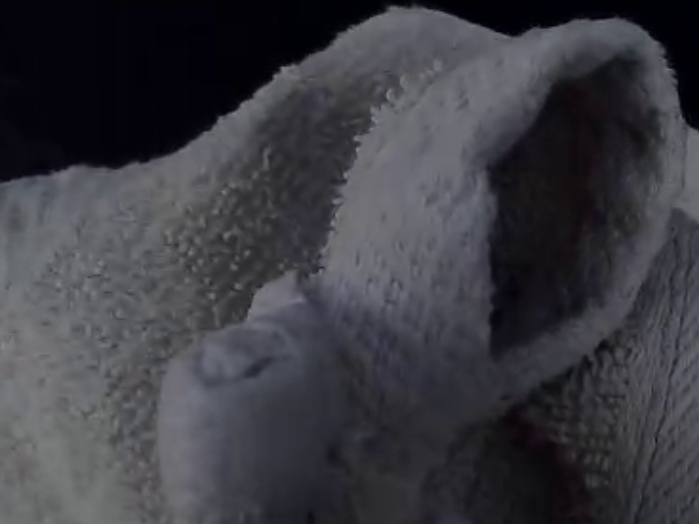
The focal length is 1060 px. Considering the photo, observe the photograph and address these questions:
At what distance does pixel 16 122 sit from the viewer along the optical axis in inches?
9.09

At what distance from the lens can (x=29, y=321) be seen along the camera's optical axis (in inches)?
5.82

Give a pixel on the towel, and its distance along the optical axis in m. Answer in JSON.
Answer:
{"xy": [101, 336], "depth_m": 0.145}

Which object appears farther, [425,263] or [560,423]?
[560,423]

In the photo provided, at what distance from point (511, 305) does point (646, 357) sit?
0.020 metres

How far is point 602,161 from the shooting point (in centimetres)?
13.0

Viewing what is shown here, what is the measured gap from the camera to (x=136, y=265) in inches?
5.83

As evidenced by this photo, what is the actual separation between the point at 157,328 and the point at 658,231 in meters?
0.069

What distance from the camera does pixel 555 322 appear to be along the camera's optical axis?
0.132m

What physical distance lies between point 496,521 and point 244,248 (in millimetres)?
50

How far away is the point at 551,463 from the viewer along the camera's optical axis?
0.443ft

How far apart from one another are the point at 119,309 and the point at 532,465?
2.40 inches

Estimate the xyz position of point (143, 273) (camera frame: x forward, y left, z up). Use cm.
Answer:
(14.7, 2.9, -0.1)

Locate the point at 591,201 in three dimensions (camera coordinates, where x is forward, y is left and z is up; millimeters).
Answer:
(131, -31, 8)

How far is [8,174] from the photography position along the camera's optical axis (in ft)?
0.748

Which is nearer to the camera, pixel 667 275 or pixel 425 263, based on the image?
pixel 425 263

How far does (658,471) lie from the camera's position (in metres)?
0.131
